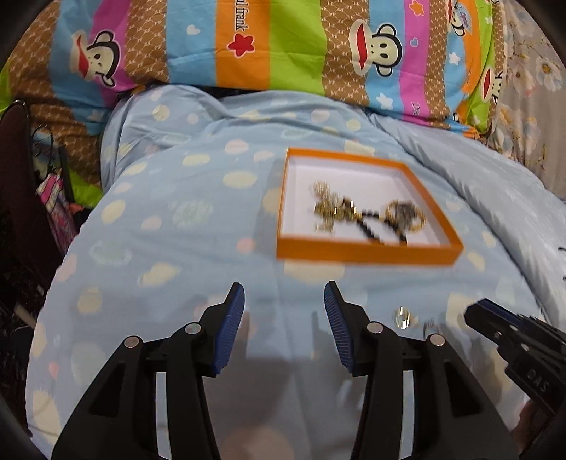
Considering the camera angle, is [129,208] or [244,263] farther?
[129,208]

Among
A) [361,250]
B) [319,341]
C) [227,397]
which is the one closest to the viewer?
[227,397]

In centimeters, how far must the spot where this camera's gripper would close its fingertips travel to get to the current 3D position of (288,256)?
6.6

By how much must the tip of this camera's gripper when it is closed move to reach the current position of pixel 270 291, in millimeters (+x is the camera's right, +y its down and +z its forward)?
(-10, 16, 44)

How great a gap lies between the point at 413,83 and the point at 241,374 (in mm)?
847

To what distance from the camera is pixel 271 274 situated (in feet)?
0.62

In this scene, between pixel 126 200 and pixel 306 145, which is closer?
pixel 126 200

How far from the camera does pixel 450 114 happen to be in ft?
1.85

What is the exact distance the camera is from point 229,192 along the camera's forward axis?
11.01 inches

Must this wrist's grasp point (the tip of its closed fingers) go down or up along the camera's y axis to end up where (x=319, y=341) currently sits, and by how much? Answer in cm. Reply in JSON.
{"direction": "down", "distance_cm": 4.7}

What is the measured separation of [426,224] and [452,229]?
0.05 m

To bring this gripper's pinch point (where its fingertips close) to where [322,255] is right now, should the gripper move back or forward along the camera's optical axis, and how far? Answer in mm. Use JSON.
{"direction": "forward", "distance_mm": 61}

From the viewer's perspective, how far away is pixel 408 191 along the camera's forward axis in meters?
0.31

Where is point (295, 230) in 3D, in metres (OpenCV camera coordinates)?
(0.013, 0.001, 0.231)

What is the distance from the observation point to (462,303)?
0.16 metres

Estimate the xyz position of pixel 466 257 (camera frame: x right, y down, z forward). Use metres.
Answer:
(0.235, 0.035, 0.204)

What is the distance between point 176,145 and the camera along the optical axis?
40.6 cm

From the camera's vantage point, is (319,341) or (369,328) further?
(319,341)

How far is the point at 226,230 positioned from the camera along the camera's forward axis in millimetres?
228

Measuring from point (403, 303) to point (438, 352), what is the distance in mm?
122

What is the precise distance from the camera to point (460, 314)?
148 millimetres

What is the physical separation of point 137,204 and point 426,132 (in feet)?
2.47

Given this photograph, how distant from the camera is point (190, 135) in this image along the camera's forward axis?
1.536 ft

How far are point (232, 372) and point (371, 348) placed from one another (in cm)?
10.3

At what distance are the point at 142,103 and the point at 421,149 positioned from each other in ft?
2.28

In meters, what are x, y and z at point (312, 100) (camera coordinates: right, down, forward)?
(0.073, -0.319, 0.466)

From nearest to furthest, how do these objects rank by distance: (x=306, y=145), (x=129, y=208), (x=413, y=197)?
(x=129, y=208) < (x=413, y=197) < (x=306, y=145)
